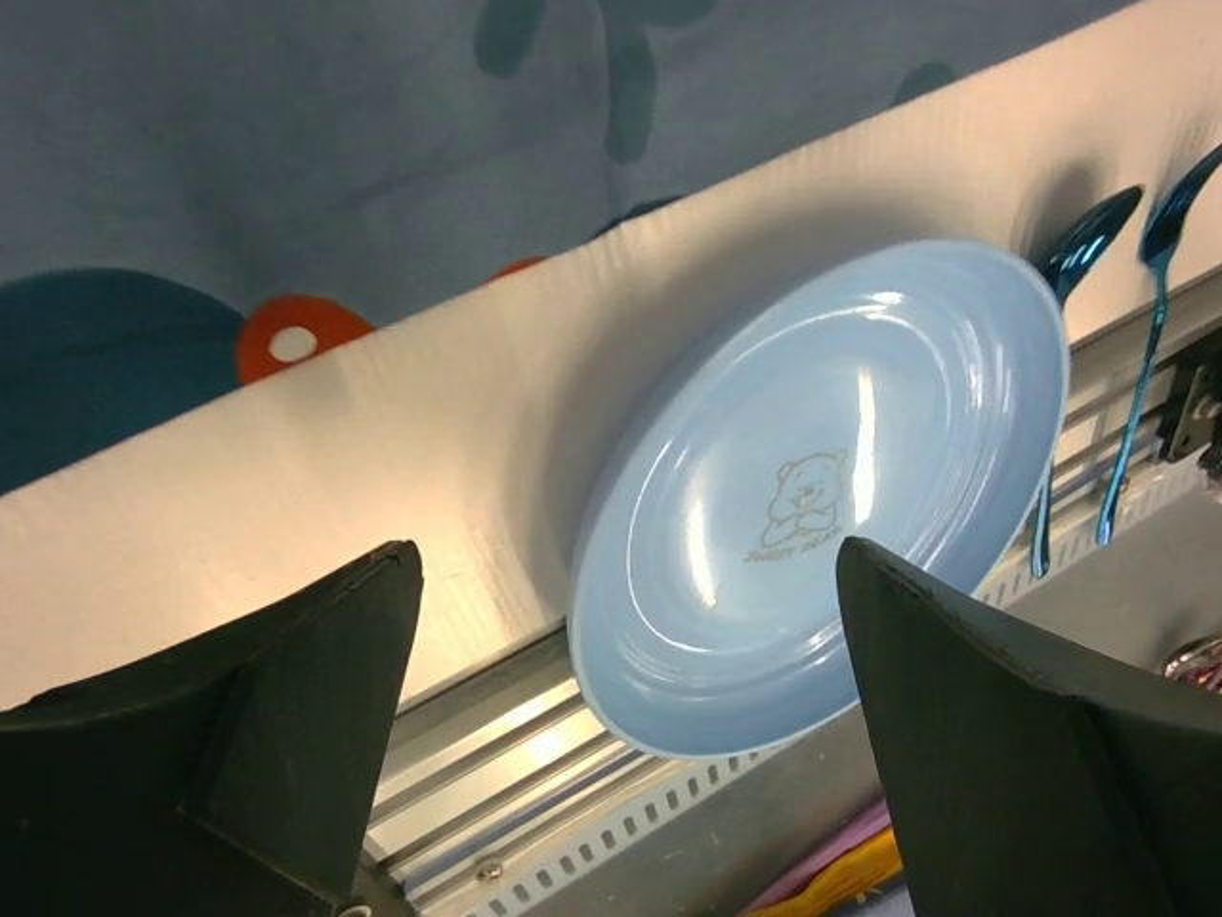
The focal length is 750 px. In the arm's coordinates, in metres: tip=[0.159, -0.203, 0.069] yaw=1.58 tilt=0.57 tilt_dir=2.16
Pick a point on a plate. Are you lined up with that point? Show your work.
Plate: at (884, 409)
Going straight down, the gripper lands at: (518, 422)
Error right in the picture ≈ 0.135 m
Error up in the picture ≈ -0.032 m
Picture right, in the arm's axes = (cos(yaw), sin(yaw)) = (cos(1.58), sin(1.58)) = (-0.009, 1.000)
Picture up, in the arm's axes = (-sin(yaw), cos(yaw)) = (-1.000, -0.009)
Move = error right × picture right + error up × picture up = 0.135 × (-0.009, 1.000) + (-0.032) × (-1.000, -0.009) = (0.031, 0.135) m
Target = tip + move = (0.159, -0.203) + (0.031, 0.135) = (0.190, -0.068) m
Distance to move = √(0.031² + 0.135²) = 0.139 m
Lined up (within 0.02 m)? 0.139 ≥ 0.02, so no
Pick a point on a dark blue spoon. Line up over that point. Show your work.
Dark blue spoon: at (1165, 228)
Going straight down, the gripper lands at: (518, 422)
Error right in the picture ≈ 0.267 m
Error up in the picture ≈ 0.014 m
Picture right, in the arm's axes = (cos(yaw), sin(yaw)) = (cos(1.58), sin(1.58)) = (-0.009, 1.000)
Picture up, in the arm's axes = (-sin(yaw), cos(yaw)) = (-1.000, -0.009)
Move = error right × picture right + error up × picture up = 0.267 × (-0.009, 1.000) + 0.014 × (-1.000, -0.009) = (-0.016, 0.267) m
Target = tip + move = (0.159, -0.203) + (-0.016, 0.267) = (0.143, 0.064) m
Distance to move = √((-0.016)² + 0.267²) = 0.267 m
Lined up to begin with (within 0.02 m)? 0.267 ≥ 0.02, so no
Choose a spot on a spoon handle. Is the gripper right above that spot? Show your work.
Spoon handle: at (1104, 530)
Going straight down, the gripper lands at: (518, 422)
Error right in the picture ≈ 0.304 m
Error up in the picture ≈ -0.144 m
Picture right, in the arm's axes = (cos(yaw), sin(yaw)) = (cos(1.58), sin(1.58)) = (-0.009, 1.000)
Picture up, in the arm's axes = (-sin(yaw), cos(yaw)) = (-1.000, -0.009)
Move = error right × picture right + error up × picture up = 0.304 × (-0.009, 1.000) + (-0.144) × (-1.000, -0.009) = (0.141, 0.305) m
Target = tip + move = (0.159, -0.203) + (0.141, 0.305) = (0.300, 0.102) m
Distance to move = √(0.141² + 0.305²) = 0.336 m
Lined up (within 0.02 m)? 0.336 ≥ 0.02, so no
